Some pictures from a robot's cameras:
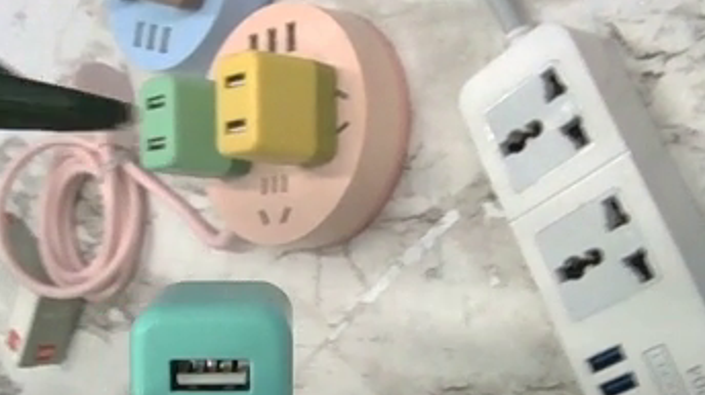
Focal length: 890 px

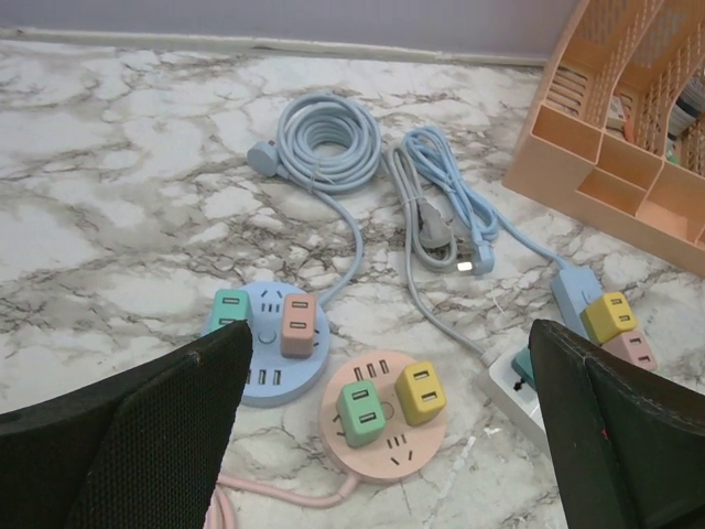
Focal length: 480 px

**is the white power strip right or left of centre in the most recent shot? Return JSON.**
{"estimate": "right"}

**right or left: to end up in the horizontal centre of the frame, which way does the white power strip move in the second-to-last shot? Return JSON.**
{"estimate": "left"}

